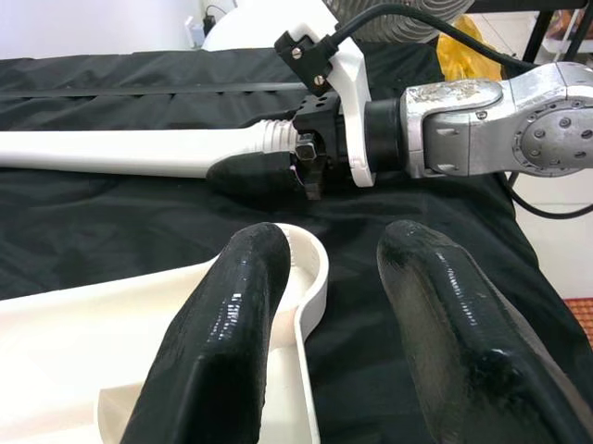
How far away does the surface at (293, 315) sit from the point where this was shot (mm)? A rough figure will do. around 181 millimeters
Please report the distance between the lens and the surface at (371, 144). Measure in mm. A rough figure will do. around 244 millimeters
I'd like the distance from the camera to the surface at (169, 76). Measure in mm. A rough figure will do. around 451 millimeters
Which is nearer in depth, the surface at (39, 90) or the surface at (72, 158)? the surface at (72, 158)
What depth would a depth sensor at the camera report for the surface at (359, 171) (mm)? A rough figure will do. around 244 millimeters
